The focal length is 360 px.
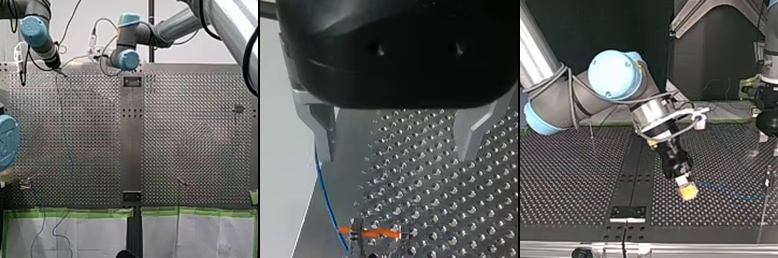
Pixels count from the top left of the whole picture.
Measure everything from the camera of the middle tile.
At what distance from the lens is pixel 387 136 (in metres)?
0.44

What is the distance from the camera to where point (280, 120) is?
45.5 centimetres

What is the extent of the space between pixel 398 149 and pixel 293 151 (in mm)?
127

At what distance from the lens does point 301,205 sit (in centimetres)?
37.4

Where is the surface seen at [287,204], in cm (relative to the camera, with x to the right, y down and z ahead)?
(-10.8, 8.1, 37.4)

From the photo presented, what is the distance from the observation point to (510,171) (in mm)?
431

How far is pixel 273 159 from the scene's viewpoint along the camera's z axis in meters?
0.41

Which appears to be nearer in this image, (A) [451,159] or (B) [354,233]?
(B) [354,233]

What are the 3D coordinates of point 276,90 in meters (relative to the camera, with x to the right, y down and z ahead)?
(-0.157, -0.053, 0.493)

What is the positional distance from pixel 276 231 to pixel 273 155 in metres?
0.10

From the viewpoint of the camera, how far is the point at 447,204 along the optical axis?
0.39 metres

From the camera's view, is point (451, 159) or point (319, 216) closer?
point (319, 216)

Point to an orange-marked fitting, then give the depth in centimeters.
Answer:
[376, 232], 19.0 centimeters

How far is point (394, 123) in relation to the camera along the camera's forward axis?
458 mm

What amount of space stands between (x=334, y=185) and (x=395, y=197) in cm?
6.8

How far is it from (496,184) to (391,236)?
10.05 inches

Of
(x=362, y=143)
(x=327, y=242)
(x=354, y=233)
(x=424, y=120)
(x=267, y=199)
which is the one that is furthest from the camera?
(x=424, y=120)

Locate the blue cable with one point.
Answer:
(328, 204)

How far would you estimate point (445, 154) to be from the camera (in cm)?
43.9
